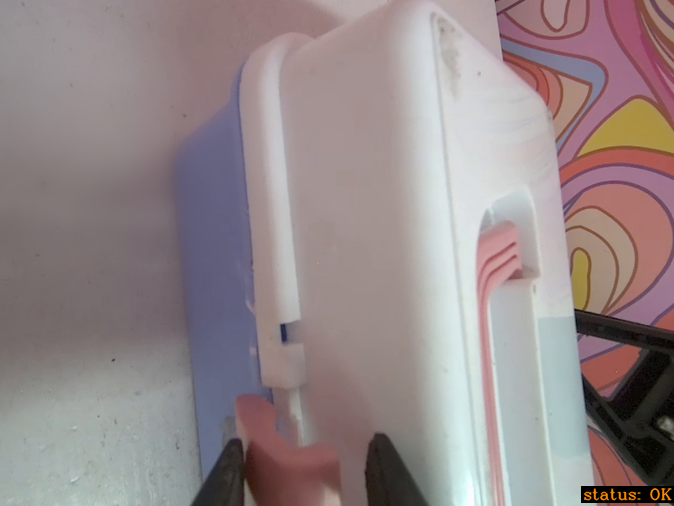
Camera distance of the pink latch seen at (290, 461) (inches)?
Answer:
3.3 in
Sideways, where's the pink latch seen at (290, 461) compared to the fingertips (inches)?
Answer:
0.1 in left
